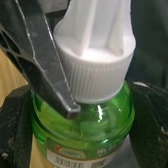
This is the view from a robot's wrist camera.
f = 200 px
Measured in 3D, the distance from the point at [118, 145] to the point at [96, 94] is one inch.
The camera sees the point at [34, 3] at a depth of three inches.
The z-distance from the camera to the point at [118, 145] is three inches.
